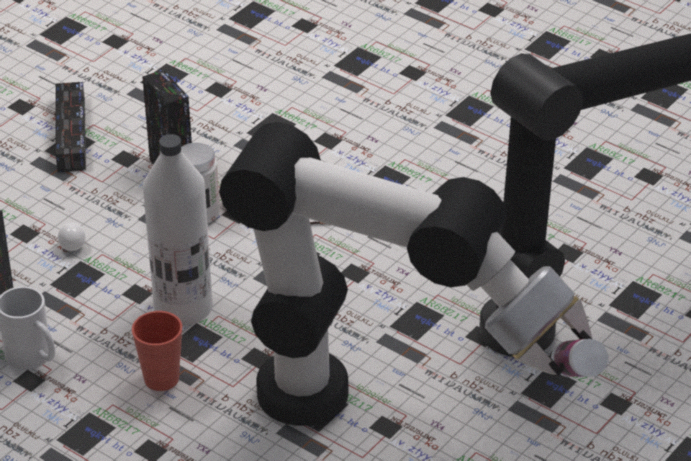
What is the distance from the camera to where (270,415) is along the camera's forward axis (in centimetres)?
310.2

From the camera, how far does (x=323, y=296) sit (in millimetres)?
2998

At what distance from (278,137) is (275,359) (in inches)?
14.27

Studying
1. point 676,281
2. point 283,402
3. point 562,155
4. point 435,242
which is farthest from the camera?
point 562,155

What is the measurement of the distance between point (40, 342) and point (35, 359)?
2.8 cm

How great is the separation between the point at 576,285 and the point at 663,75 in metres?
0.401

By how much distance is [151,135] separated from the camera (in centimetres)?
350.7

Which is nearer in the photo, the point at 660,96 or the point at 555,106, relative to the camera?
the point at 555,106

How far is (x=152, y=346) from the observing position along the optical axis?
3082mm

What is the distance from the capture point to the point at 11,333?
314.6 cm

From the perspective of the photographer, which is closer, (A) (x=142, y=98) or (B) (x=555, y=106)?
(B) (x=555, y=106)

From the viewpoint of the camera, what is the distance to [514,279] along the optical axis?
112.77 inches

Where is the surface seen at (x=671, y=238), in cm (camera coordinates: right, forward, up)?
(50.2, 339.6, -1.2)

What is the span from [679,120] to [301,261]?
3.066 feet

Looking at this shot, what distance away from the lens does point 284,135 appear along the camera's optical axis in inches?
113.72

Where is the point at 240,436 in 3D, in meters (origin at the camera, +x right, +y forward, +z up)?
(-0.146, 3.081, -0.288)

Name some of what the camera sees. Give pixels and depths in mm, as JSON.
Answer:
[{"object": "bottle", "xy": [580, 357], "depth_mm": 2819}]

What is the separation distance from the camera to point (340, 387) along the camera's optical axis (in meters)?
3.104
